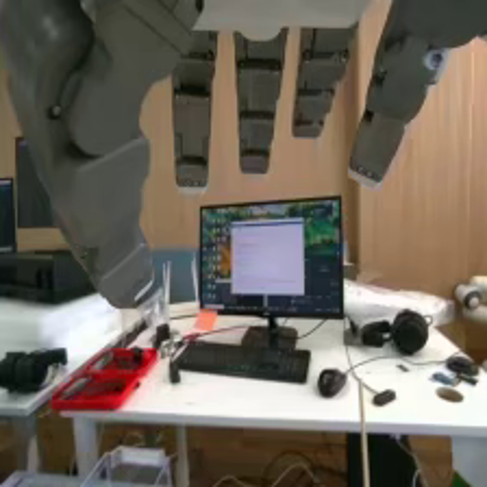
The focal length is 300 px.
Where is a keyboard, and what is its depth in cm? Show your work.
Location: (238, 361)
Edges: (181, 356), (307, 367)
Size in pixels = √((307 - 181)² + (367 - 356)²) = 126 px
Real size ≈ 41.3 cm
Depth = focal length · real size / size in pixels = 300 · 41.3 / 126 = 98.3 cm
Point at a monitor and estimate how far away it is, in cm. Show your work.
Location: (277, 259)
Edges: (201, 264), (342, 264)
Size in pixels = 342 - 201 = 141 px
Real size ≈ 51.9 cm
Depth = focal length · real size / size in pixels = 300 · 51.9 / 141 = 110.4 cm
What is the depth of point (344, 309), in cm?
99.5
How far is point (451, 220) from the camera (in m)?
2.36
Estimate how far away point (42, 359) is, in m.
0.89
